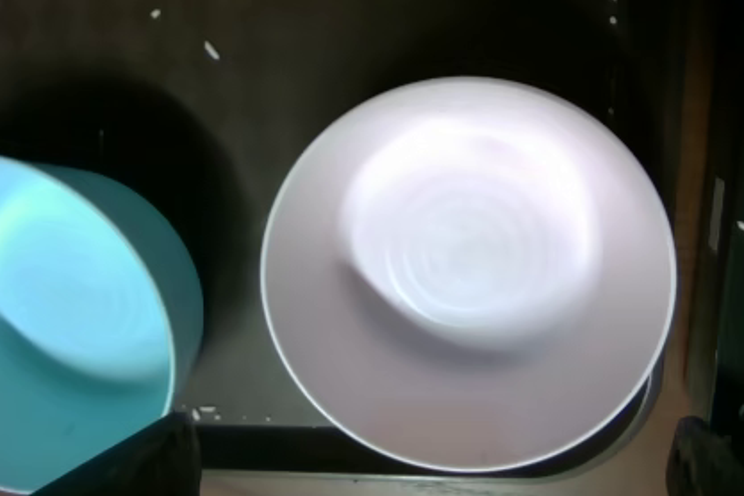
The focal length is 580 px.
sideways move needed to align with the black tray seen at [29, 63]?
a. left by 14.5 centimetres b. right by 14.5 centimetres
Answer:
a
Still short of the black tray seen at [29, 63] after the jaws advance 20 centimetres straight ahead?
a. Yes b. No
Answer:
b
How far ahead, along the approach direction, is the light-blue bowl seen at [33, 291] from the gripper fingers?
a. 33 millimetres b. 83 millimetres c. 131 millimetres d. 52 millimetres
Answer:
c
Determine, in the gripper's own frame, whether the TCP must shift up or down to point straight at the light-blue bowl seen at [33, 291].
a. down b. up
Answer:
a
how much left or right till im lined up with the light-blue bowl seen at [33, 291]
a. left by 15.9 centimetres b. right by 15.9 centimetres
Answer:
a
